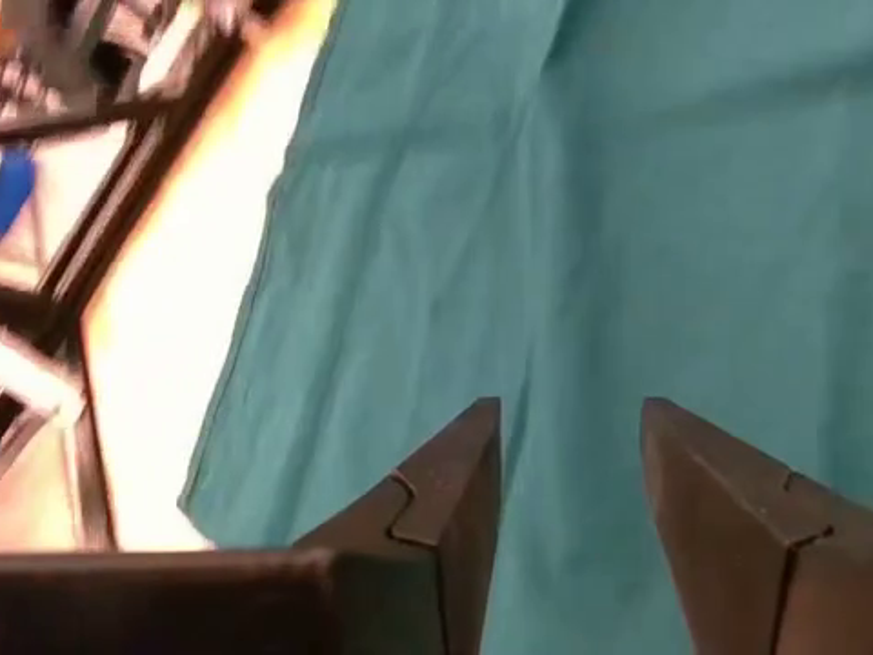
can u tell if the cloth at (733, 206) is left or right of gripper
Right, I think.
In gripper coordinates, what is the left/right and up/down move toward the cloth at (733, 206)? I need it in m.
Move the gripper 0.058 m right and 0.025 m up.
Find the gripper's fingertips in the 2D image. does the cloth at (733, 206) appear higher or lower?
The cloth at (733, 206) is higher in the 2D image.
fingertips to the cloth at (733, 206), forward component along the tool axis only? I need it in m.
That'd be 0.102 m.
